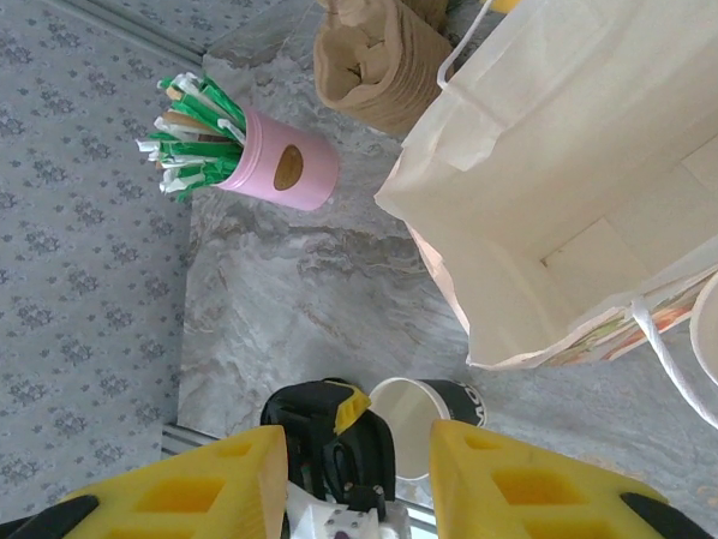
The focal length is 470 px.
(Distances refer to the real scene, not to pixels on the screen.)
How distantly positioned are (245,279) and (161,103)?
16.39 inches

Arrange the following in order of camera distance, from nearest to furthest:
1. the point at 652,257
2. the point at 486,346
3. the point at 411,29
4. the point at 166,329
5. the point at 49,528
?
1. the point at 49,528
2. the point at 486,346
3. the point at 652,257
4. the point at 411,29
5. the point at 166,329

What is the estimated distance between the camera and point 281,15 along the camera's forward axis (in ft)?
2.516

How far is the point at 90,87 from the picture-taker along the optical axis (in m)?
0.795

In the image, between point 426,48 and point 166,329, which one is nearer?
point 426,48

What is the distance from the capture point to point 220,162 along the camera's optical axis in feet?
1.781

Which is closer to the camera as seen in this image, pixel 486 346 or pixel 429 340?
pixel 486 346

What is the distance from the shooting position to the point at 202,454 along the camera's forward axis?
77 mm

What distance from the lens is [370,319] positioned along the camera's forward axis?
58.6 centimetres

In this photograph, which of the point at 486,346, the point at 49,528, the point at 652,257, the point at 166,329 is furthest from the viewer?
the point at 166,329

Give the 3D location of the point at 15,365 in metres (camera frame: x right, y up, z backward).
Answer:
(-0.518, -0.145, -0.693)

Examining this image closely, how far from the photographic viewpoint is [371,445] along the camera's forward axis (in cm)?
34.0

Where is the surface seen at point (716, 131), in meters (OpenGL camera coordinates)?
(0.288, 0.111, -0.378)

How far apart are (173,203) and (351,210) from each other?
1.495 ft

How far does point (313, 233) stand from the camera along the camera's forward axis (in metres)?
0.664

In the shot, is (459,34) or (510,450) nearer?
(510,450)

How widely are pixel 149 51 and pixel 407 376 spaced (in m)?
0.783

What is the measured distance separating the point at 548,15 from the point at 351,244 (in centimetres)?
41.9

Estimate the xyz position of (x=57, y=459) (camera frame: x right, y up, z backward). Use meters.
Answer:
(-0.478, -0.301, -0.730)

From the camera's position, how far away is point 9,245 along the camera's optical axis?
2.272ft

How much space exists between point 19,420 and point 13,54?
22.05 inches

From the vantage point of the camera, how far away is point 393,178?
25.5cm

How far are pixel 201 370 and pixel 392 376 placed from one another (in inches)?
15.86
